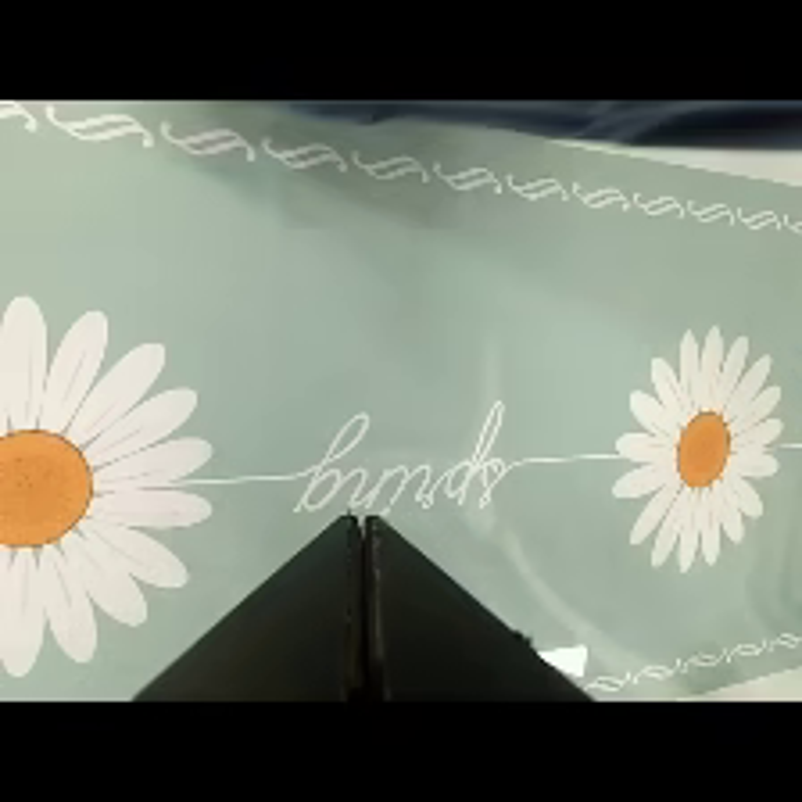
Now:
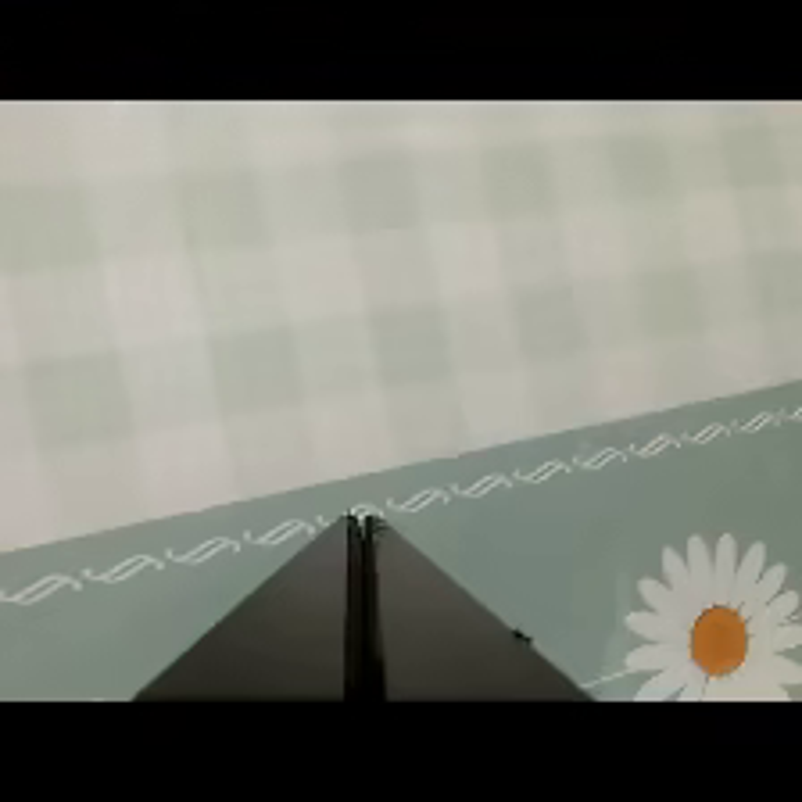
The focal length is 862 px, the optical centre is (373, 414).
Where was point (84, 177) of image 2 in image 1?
out of view
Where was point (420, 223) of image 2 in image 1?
out of view
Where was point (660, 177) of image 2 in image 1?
out of view
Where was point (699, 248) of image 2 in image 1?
out of view
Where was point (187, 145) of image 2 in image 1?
out of view
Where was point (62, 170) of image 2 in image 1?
out of view
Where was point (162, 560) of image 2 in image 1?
[151, 128]
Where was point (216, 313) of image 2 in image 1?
out of view
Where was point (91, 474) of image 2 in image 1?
out of view
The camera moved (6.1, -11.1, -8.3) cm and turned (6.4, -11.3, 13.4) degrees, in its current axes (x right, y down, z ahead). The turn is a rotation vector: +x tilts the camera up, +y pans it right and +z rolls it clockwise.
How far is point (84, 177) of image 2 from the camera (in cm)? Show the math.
In image 1: out of view, so can't triangulate
Estimated depth: about 37.3 cm
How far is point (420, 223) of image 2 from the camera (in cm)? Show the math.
In image 1: out of view, so can't triangulate
Estimated depth: about 42.3 cm
